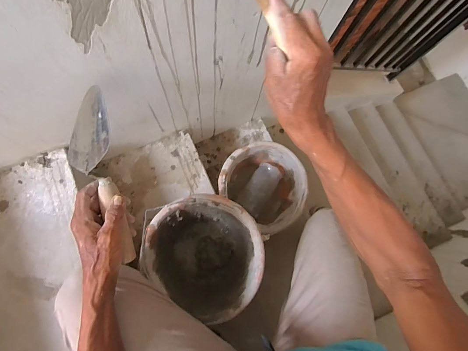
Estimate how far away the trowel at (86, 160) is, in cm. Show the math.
Edges: (90, 87), (126, 264)
Physical size: about 26.7 cm
Size in the image = sqrt((126 - 90)^2 + (264 - 87)^2) = 181 px
Focal length: about 270 px
Depth = focal length * physical size / size in the image = 270 * 26.7 / 181 = 39.8 cm
